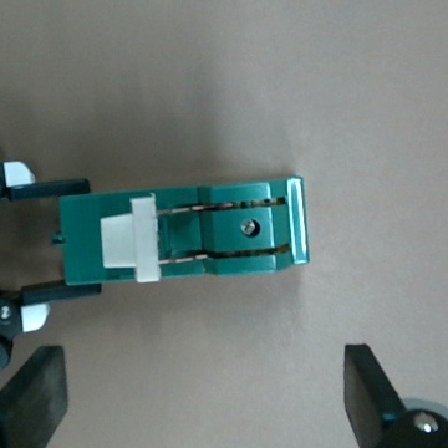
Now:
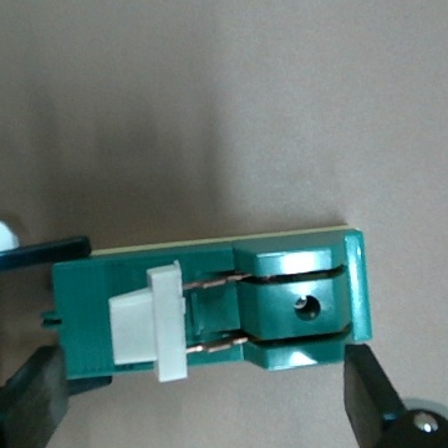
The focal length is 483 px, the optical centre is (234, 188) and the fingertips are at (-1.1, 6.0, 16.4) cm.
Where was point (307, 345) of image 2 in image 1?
[251, 258]
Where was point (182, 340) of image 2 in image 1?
[155, 252]
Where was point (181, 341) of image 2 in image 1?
[154, 253]
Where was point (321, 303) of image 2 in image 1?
[261, 225]
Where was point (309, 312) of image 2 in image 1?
[252, 232]
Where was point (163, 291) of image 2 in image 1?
[141, 213]
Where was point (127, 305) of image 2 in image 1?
[114, 223]
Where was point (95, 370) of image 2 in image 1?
[88, 279]
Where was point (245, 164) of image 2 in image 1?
[214, 125]
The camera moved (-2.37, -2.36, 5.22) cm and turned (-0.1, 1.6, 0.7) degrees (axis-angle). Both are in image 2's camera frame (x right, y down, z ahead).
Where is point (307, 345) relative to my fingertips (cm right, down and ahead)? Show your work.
Same point in image 1: (251, 258)
Lens distortion: small
Without the rotation = (251, 258) rotated by (0.1, -1.6, -0.7) degrees = (238, 257)
Parallax in y = 257 - 345 = -88 px
Pixels from centre = 257 - 188 = 69 px
Depth = (focal length × move down - pixels from centre × move ahead) / parallax = (483 × (-2.36) - 69 × 5.22) / (-88) = (-1139.88 - 360.18) / (-88) = -1500.06 / (-88) = 17.0 cm
Right of the camera = (x - centre x) × depth / focal length = (307 - 234) × 17.0 / 483 = 2.6 cm
Down from the camera = (y - centre y) × depth / focal length = (345 - 188) × 17.0 / 483 = 5.5 cm
From the fingertips = (right, down, depth) - fingertips = (2.6, 5.5, 17.0) - (-1.1, 6.0, 16.4) = (3.7, -0.5, 0.6) cm
Between the fingers? maybe
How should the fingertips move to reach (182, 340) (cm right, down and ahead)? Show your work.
Same point in image 1: (155, 252)
Lens distortion: small
Without the rotation = (155, 252) rotated by (0.1, -1.6, -0.7) degrees = (142, 253)
Parallax in y = 253 - 340 = -87 px
Pixels from centre = 253 - 188 = 65 px
Depth = (focal length × move down - pixels from centre × move ahead) / parallax = (483 × (-2.36) - 65 × 5.22) / (-87) = (-1139.88 - 339.3) / (-87) = -1479.18 / (-87) = 17.0 cm
Right of the camera = (x - centre x) × depth / focal length = (182 - 234) × 17.0 / 483 = -1.8 cm
Down from the camera = (y - centre y) × depth / focal length = (340 - 188) × 17.0 / 483 = 5.3 cm
From the fingertips = (right, down, depth) - fingertips = (-1.8, 5.3, 17.0) - (-1.1, 6.0, 16.4) = (-0.7, -0.7, 0.6) cm
Between the fingers? maybe
